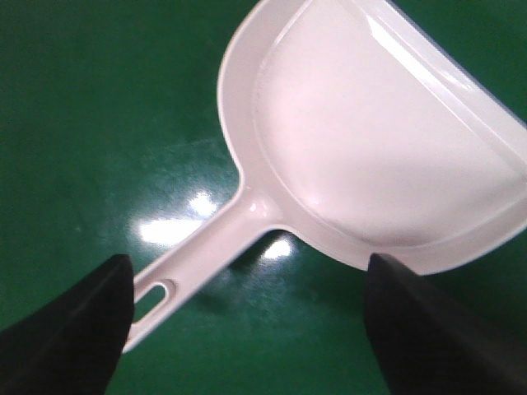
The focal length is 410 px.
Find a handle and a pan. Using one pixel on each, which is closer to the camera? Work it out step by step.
Handle: pixel (182, 271), depth ≈ 24.4 cm
Pan: pixel (368, 147), depth ≈ 30.2 cm
Compare the depths: 24.4 < 30.2
Answer: handle
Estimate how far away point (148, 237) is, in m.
0.336
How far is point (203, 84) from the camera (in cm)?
34.0
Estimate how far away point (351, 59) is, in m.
0.311
